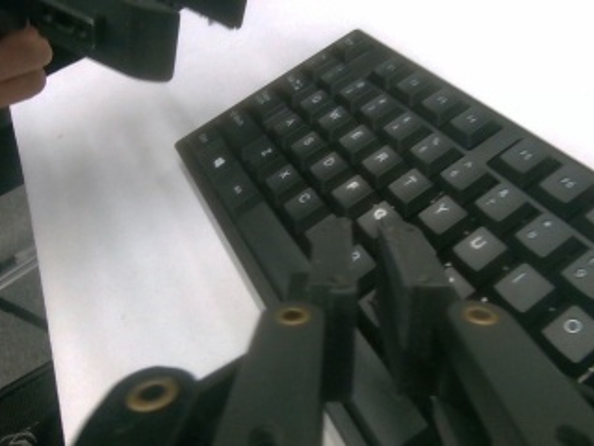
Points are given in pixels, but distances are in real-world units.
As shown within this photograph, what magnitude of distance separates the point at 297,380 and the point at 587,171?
14.3 centimetres

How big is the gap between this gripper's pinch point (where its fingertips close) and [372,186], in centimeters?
6.5

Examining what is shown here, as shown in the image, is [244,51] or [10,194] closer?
[244,51]

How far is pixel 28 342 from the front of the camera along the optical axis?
1060 millimetres

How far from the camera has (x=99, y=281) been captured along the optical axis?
207 mm

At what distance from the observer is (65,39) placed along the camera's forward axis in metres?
0.13

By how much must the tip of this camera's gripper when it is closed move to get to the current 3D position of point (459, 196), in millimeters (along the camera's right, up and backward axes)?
(45, 17, -39)

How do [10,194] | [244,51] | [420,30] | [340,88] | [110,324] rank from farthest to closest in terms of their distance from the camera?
[10,194], [244,51], [420,30], [340,88], [110,324]

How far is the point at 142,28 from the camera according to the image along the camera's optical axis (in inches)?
4.63

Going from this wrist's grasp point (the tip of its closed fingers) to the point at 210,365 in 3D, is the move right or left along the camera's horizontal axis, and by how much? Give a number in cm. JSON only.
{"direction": "left", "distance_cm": 5.2}

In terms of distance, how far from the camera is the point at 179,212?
0.22 meters

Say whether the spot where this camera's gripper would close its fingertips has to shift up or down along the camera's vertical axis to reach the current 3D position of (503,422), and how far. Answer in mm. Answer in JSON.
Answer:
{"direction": "down", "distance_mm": 18}

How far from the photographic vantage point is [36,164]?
0.926ft

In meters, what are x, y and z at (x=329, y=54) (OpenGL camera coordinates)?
(0.019, 0.096, -0.229)

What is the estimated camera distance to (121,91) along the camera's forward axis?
1.008 ft

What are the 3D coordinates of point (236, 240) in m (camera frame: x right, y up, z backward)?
(-0.026, -0.008, -0.178)

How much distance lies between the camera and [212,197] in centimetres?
19.7

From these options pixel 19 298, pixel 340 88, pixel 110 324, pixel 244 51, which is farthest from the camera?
pixel 19 298

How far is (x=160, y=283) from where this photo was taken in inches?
7.69

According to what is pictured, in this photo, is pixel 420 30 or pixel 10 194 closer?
pixel 420 30

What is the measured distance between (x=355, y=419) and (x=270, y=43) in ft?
0.84

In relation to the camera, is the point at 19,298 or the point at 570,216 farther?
the point at 19,298

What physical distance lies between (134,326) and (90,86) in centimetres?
22.5

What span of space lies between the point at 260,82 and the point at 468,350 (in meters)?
0.24

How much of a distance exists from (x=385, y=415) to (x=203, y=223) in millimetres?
130

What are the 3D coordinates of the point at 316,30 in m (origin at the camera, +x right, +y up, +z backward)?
(0.014, 0.136, -0.285)

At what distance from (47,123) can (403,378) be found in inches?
12.82
